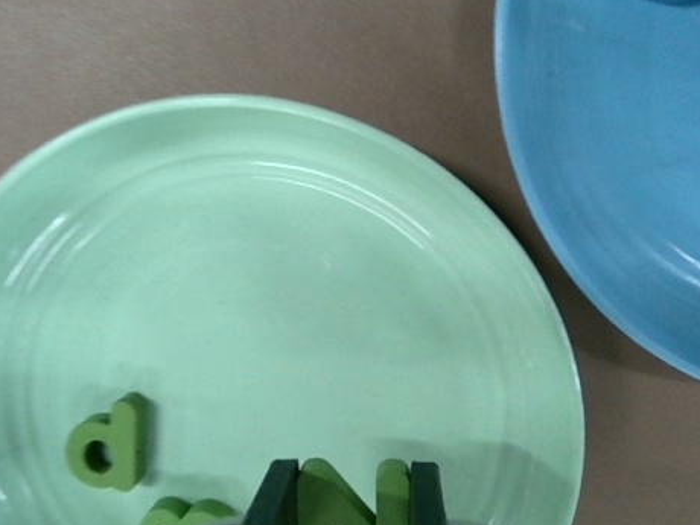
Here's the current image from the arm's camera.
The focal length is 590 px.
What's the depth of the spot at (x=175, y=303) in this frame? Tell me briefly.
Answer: Looks like 0.191 metres.
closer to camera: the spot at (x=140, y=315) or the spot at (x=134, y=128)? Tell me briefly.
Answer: Closer: the spot at (x=134, y=128)
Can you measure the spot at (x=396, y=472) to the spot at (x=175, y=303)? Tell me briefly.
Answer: Best guess: 0.090 metres.
